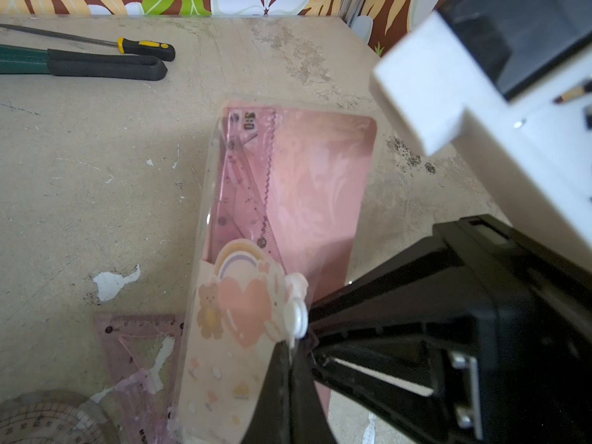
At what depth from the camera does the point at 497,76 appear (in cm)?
6.5

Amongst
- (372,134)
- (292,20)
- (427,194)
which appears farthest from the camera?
(292,20)

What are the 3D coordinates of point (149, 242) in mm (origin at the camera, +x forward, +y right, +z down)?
(202, -121, 16)

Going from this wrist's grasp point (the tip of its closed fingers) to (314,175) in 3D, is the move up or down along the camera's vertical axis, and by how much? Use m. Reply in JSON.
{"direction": "up", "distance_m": 0.067}

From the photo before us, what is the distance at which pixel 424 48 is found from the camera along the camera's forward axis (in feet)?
0.229

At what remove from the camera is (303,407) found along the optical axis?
0.065 metres

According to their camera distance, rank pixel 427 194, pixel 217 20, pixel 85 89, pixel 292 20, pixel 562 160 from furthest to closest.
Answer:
1. pixel 292 20
2. pixel 217 20
3. pixel 427 194
4. pixel 85 89
5. pixel 562 160

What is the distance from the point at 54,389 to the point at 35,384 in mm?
11

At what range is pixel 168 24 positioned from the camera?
346mm

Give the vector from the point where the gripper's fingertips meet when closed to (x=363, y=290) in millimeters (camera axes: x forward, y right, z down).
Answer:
(14, 31, -21)

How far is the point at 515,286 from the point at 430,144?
0.047 metres

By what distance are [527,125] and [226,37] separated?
428mm

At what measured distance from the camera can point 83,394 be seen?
0.150 m

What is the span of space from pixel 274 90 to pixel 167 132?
0.164 metres

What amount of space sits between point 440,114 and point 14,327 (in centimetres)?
25.1

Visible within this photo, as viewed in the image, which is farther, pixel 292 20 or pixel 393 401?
pixel 292 20

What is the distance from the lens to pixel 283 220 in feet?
0.337

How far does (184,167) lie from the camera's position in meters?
0.246

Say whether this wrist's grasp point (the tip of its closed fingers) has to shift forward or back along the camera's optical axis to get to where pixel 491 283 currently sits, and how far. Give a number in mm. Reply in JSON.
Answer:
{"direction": "back", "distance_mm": 18}

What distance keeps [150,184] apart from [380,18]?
0.613 metres

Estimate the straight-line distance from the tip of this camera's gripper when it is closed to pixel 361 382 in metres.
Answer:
0.034

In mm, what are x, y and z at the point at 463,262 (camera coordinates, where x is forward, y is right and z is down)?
(90, 60, 14)

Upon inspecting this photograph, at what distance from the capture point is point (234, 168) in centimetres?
10.7

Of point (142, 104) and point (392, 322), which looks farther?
point (142, 104)

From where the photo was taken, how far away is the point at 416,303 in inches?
3.33

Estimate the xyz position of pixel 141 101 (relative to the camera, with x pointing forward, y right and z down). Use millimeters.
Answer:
(267, -170, -124)
